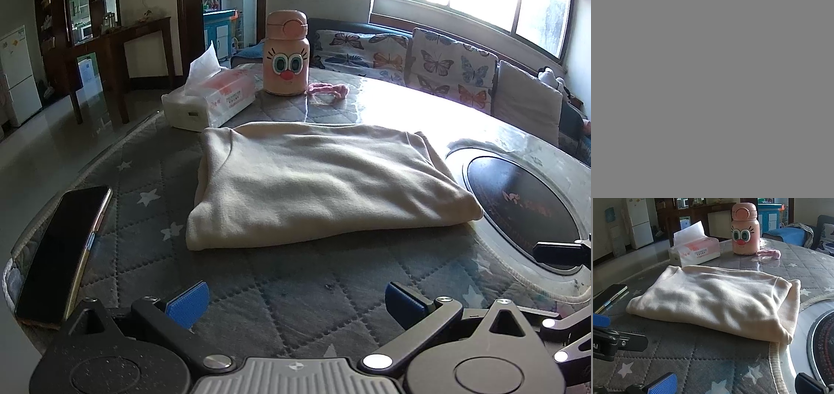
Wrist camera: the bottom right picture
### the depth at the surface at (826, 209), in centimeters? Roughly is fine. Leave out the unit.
155

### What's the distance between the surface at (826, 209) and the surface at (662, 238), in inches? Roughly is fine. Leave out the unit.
153

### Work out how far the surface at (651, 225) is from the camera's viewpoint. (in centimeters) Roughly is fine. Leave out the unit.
433

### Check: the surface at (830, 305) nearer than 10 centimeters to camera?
No.

